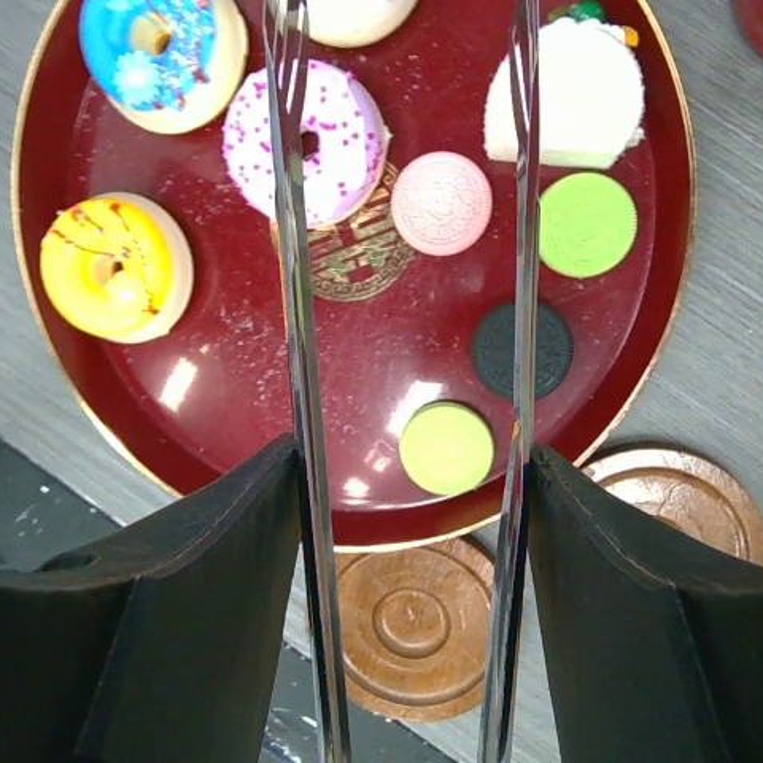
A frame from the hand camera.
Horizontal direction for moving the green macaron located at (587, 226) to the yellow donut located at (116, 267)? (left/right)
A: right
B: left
B
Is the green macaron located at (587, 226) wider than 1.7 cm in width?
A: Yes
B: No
A
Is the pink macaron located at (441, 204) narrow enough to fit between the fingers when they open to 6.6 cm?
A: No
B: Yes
B
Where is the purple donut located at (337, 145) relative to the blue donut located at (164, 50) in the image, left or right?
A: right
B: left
A
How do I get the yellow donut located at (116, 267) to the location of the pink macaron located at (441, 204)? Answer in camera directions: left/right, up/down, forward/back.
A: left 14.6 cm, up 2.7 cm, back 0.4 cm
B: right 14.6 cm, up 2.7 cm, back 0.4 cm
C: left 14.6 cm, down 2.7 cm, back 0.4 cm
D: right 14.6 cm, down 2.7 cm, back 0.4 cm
B
